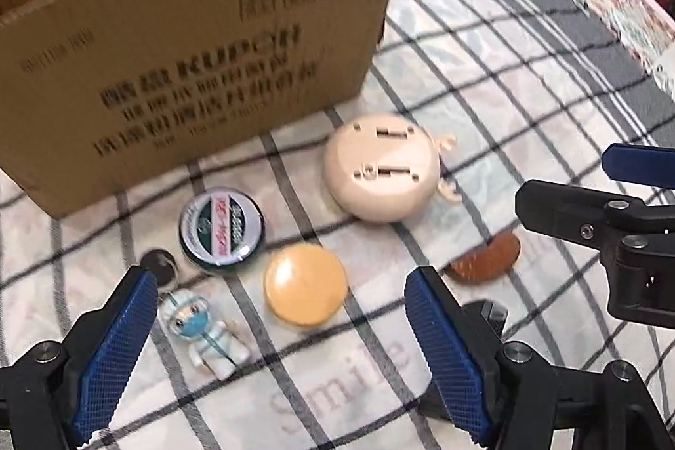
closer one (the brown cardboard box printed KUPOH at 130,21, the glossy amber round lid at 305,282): the brown cardboard box printed KUPOH
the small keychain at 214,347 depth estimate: 18.6 cm
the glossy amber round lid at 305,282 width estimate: 3.9 cm
